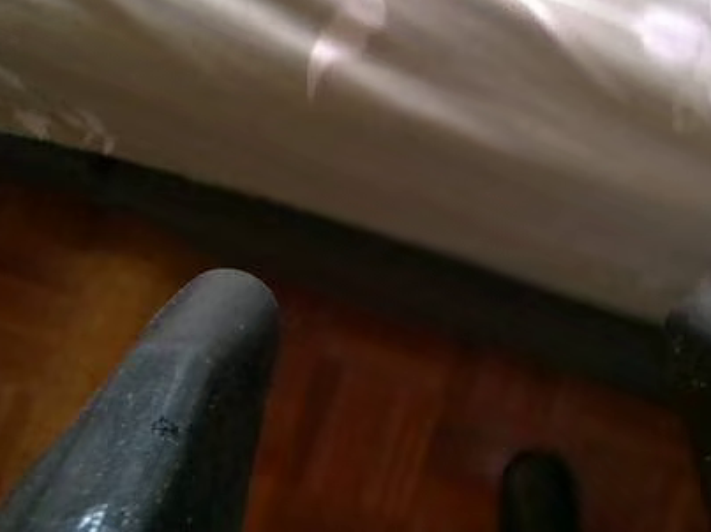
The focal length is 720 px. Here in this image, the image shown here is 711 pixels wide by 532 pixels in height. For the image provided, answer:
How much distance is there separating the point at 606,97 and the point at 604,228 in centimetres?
6.3

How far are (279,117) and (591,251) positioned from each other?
0.158 meters

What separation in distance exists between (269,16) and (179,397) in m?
0.267

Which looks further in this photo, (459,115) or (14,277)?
(14,277)

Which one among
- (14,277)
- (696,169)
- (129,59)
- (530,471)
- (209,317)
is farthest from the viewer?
(14,277)

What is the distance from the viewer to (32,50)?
351mm

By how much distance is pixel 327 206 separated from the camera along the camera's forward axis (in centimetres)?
38.0

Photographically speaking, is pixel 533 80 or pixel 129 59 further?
pixel 129 59

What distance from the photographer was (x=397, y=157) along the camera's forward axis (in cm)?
32.1

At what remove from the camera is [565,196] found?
1.000 ft

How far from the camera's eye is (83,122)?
39.2cm

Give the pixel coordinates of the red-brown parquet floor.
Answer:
(67, 295)

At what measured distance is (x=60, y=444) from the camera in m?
0.066

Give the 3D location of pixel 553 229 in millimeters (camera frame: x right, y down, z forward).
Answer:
(93, -17, 327)

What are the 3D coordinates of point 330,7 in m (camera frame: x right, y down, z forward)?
(-0.010, -0.108, 0.299)

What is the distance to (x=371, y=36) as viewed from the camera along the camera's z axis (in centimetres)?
29.7

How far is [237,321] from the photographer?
0.279 feet

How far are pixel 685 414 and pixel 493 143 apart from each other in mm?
221
